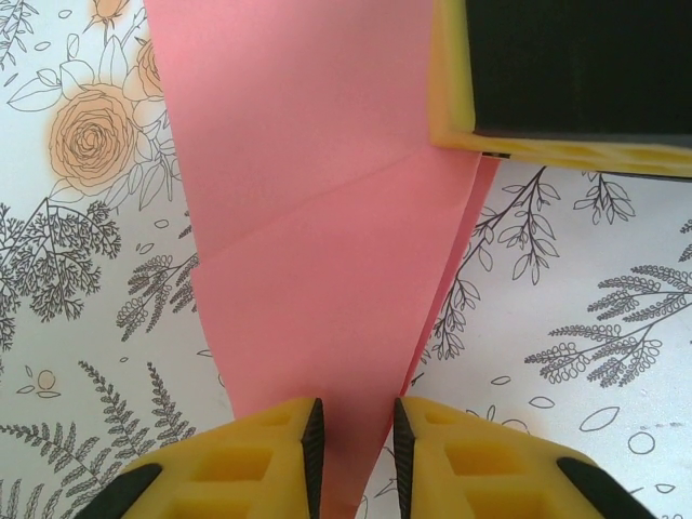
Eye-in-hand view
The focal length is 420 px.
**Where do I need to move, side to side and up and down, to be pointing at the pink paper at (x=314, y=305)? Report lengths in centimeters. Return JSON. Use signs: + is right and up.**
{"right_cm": -1.2, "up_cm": 0.5}

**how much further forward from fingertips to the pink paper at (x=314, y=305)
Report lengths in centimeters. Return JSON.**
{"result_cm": 3.7}

